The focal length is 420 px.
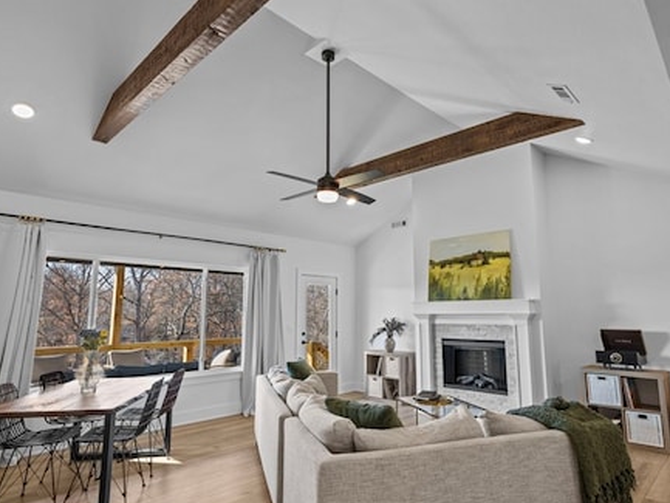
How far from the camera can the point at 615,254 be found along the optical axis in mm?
4827

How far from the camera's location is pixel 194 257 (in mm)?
5847

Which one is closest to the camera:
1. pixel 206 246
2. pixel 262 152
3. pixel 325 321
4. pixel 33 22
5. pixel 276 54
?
pixel 33 22

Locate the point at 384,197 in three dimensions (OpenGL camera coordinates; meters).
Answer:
(0.82, 0.87, -6.68)

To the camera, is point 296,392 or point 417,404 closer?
point 296,392

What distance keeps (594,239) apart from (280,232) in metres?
4.47

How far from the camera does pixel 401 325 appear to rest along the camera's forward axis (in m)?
6.91

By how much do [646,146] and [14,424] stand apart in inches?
230

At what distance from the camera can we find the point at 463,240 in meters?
5.62

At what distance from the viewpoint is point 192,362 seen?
5787mm

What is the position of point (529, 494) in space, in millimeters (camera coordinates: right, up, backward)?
(1026, -1270, -2105)

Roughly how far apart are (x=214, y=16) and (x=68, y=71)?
5.88 ft

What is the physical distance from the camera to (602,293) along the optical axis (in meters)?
4.86

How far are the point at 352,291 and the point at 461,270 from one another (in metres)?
2.73

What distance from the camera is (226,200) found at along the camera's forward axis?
5.60m

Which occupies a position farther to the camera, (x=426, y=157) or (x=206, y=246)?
(x=206, y=246)

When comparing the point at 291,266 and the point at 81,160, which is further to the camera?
the point at 291,266

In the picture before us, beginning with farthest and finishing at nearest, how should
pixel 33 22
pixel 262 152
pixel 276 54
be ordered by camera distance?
pixel 262 152, pixel 276 54, pixel 33 22

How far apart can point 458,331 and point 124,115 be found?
4.53m

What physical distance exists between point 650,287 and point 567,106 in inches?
107

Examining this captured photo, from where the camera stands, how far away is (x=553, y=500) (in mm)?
2140

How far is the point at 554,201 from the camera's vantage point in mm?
5316

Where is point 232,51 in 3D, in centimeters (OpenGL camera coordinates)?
(-86, 171, -365)
